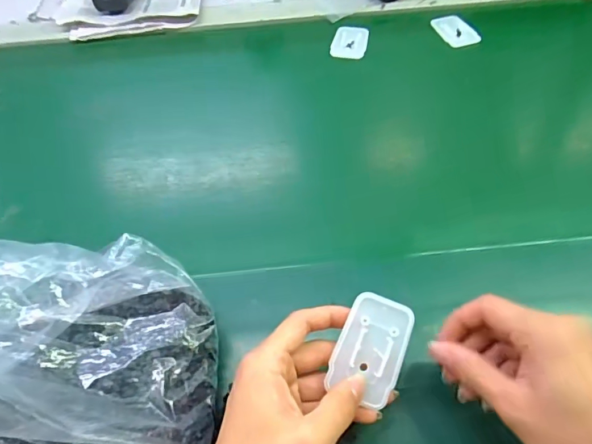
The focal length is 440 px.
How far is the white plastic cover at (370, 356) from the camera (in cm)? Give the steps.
Edges: (403, 304), (362, 406)
Real span ≈ 7.1 cm
Span in pixels = √((403 - 362)² + (406 - 304)²) = 110 px
Depth = focal length × real span / span in pixels = 440 × 7.1 / 110 = 28.4 cm
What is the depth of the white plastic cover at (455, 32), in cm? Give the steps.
Edges: (430, 21), (481, 40)
Real span ≈ 7.2 cm
Span in pixels = √((481 - 430)² + (40 - 21)²) = 54 px
Depth = focal length × real span / span in pixels = 440 × 7.2 / 54 = 58.7 cm
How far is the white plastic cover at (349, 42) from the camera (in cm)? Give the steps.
Edges: (331, 43), (367, 43)
Real span ≈ 4.8 cm
Span in pixels = 367 - 331 = 36 px
Depth = focal length × real span / span in pixels = 440 × 4.8 / 36 = 58.7 cm
